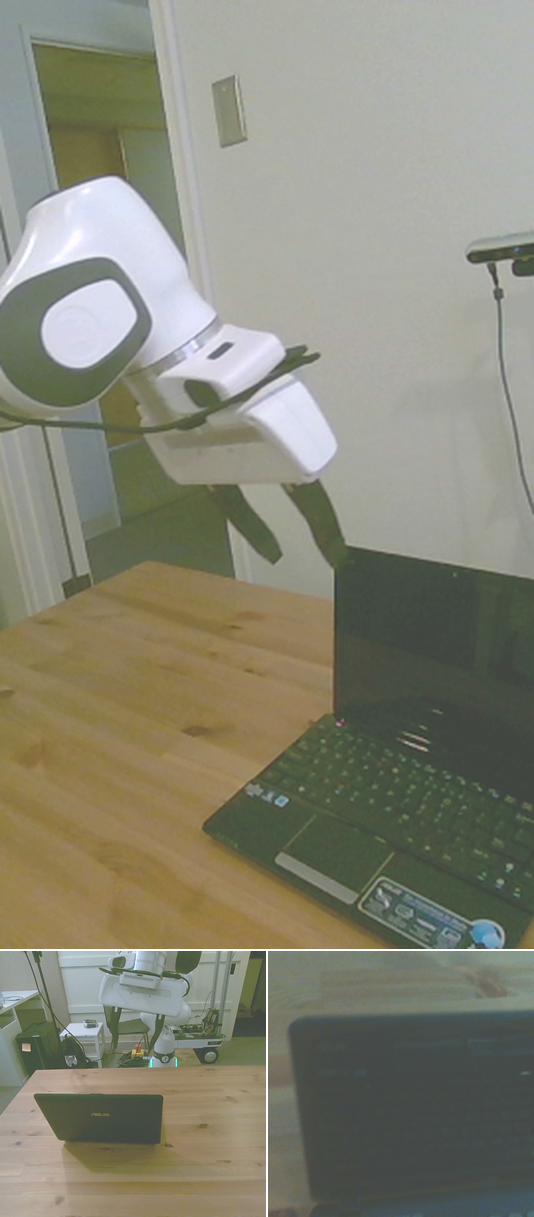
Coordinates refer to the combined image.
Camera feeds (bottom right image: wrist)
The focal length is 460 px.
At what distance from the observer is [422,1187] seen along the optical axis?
1.287 ft

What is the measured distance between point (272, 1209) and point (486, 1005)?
11.59 inches

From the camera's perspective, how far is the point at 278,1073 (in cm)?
44.4

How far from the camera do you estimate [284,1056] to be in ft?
1.483

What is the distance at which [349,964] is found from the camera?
50.7cm

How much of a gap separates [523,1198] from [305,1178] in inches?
7.33

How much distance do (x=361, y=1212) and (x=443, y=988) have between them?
0.846 ft

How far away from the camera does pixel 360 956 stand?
513 mm

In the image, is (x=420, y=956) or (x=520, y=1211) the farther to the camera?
(x=420, y=956)

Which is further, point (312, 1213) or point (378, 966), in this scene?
point (378, 966)

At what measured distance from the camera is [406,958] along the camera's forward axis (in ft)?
1.700

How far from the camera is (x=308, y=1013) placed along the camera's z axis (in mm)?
475

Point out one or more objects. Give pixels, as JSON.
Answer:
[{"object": "screen", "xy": [458, 1104]}]

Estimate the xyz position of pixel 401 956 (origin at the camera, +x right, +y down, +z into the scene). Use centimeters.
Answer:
(0.1, -14.2, 51.9)

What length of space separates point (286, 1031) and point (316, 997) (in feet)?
0.165

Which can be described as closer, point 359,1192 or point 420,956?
point 359,1192

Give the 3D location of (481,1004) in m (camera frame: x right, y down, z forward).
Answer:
(0.087, -0.086, 0.501)

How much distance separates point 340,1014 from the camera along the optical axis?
1.570 feet
